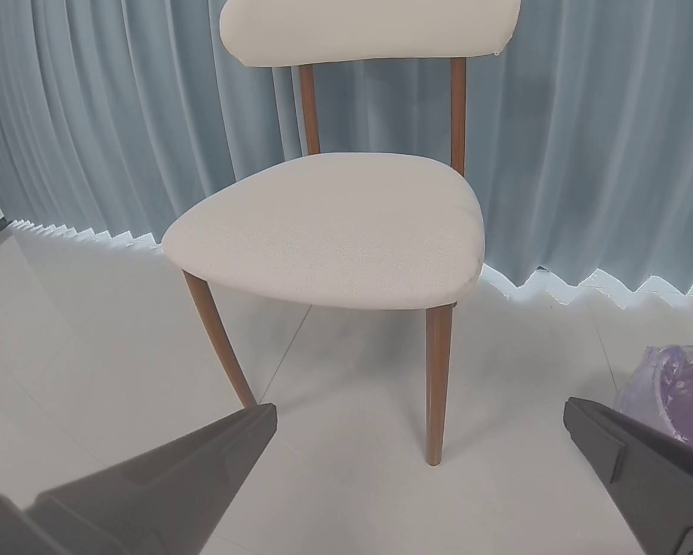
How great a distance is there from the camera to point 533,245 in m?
0.714

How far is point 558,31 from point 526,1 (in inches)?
4.08

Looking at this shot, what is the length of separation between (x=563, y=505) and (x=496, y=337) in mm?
412

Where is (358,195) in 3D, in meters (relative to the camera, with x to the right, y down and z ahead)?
(0.013, -0.107, 0.399)

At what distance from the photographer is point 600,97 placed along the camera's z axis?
457 mm

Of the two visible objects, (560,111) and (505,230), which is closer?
(560,111)

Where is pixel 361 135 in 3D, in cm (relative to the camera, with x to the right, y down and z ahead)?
(2.7, -33.2, 68.5)

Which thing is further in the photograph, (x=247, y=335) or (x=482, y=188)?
(x=247, y=335)

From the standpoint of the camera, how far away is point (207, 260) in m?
0.330

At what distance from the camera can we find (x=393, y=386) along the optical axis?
2.157 ft

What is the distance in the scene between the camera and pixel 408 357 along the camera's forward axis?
70.9 cm

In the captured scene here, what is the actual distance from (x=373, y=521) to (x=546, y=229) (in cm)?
79.1

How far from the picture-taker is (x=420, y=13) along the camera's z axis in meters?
0.343

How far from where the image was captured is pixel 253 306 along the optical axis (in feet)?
2.942

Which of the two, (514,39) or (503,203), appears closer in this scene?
(514,39)

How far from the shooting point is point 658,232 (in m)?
0.538

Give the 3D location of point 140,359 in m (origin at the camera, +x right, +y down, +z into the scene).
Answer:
(-0.568, 0.224, 0.786)

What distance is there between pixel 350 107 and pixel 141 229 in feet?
3.445

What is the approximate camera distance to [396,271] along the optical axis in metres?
0.278

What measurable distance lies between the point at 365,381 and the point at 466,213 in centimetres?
47.4
